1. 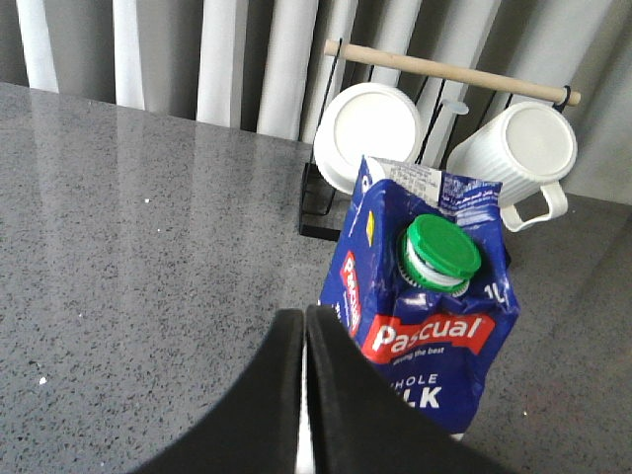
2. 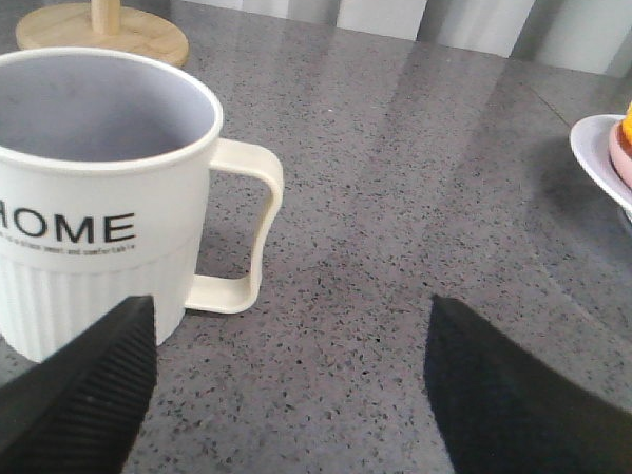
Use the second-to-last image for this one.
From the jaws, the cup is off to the right as seen in the photo.
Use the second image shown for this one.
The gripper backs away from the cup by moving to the right.
